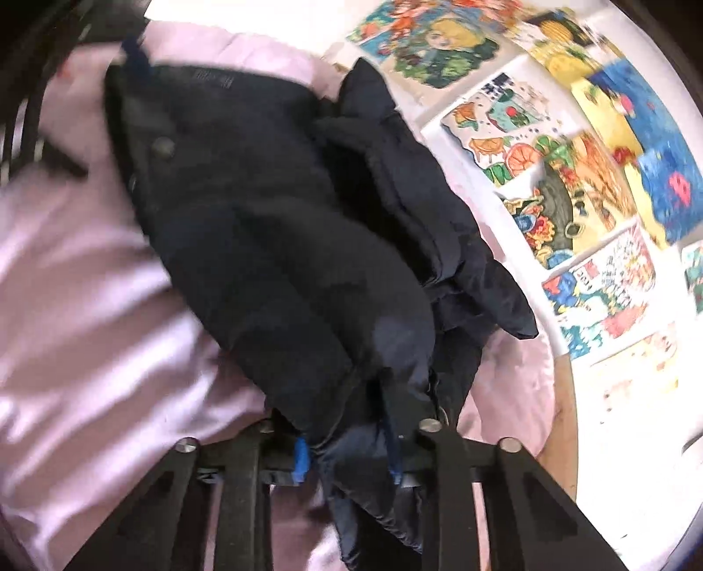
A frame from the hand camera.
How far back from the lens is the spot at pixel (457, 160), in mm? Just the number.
623
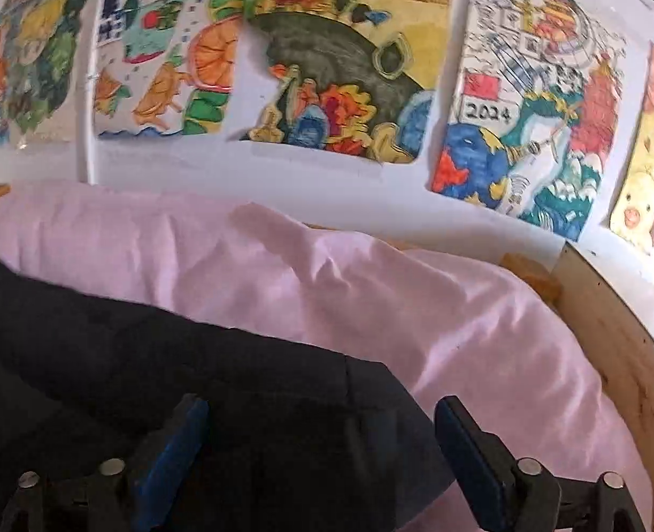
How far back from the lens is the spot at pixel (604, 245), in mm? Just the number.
390
